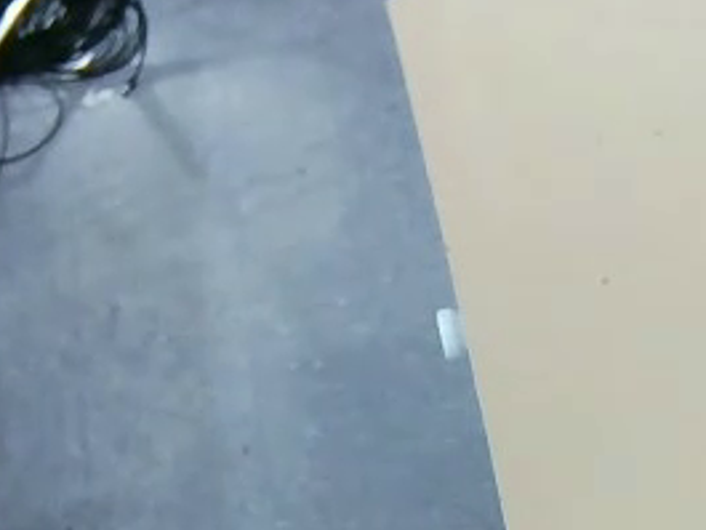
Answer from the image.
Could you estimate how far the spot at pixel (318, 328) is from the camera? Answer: 149.9 centimetres.
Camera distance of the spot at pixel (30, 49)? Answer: 187.5 centimetres.
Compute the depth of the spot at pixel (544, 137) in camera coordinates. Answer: 53.2 centimetres.
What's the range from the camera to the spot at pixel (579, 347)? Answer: 47.5 centimetres.
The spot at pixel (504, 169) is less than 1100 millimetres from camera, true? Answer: Yes.
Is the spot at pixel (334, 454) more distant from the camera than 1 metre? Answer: Yes.
